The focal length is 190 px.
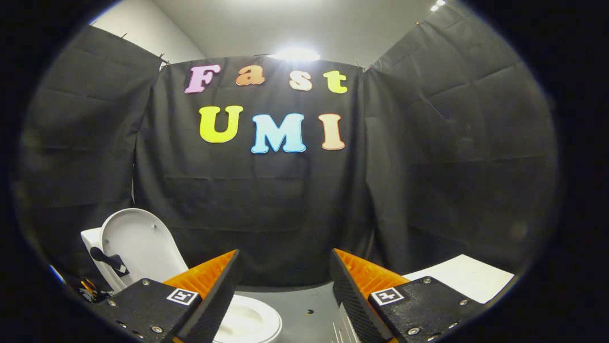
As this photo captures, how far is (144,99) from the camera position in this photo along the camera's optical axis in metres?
0.935

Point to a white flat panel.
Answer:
(464, 278)

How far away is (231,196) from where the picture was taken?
3.474 ft

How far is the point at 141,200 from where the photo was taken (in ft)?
2.875

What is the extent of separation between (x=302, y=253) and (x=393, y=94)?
4.250ft

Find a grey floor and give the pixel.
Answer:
(309, 317)

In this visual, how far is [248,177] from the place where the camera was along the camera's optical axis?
1096mm

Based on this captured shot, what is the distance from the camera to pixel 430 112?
0.699 m

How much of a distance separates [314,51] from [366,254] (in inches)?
136.17

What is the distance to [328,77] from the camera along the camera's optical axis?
4.355 ft

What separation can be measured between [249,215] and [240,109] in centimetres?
82.9

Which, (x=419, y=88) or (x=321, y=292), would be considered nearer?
(x=419, y=88)

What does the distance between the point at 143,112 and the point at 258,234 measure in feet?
4.444

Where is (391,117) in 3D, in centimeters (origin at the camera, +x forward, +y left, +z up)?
(101.1, -53.7, 38.0)

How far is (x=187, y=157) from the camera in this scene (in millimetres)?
1043

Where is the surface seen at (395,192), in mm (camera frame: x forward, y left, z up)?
(895, -484, -122)

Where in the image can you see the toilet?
[143,244]

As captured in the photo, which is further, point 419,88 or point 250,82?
point 250,82

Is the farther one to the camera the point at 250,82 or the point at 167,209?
the point at 250,82

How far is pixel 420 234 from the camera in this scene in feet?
2.221
